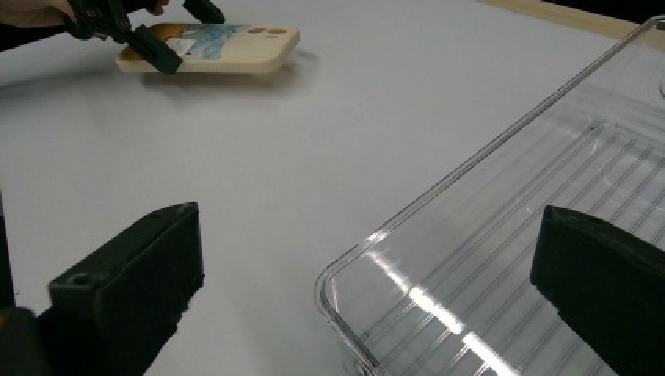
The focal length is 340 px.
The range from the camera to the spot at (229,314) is 18.2 centimetres.
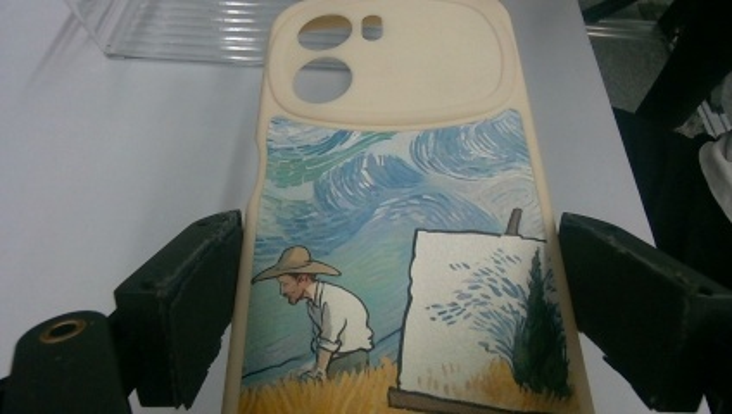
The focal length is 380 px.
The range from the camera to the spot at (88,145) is 24.0 centimetres.
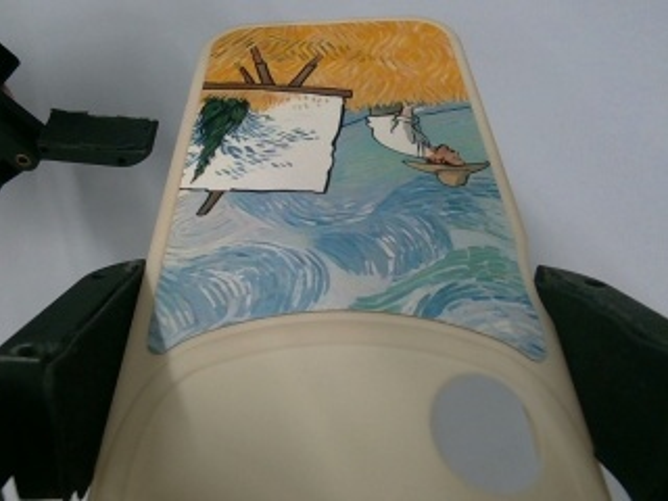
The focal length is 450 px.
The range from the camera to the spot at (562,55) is 25.1 centimetres.
